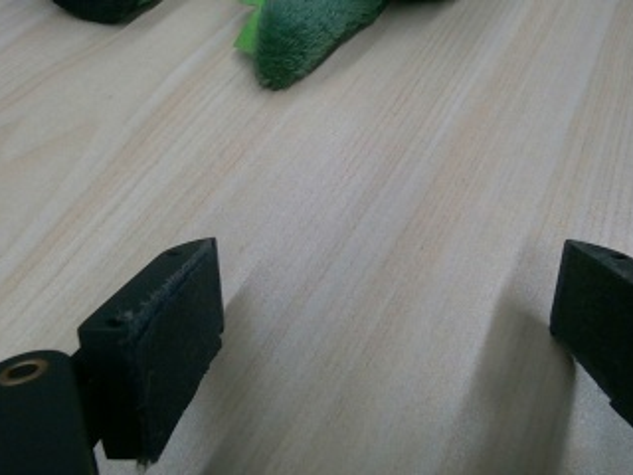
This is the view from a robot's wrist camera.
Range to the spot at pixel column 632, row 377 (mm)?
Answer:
65 millimeters.
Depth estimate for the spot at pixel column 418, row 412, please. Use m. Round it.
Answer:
0.09 meters.
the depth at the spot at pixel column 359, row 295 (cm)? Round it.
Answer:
11 centimeters.
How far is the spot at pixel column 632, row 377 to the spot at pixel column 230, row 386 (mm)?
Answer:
77 millimeters.
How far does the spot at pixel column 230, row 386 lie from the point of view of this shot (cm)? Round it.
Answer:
10 centimeters.
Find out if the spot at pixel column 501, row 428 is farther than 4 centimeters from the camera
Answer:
Yes.
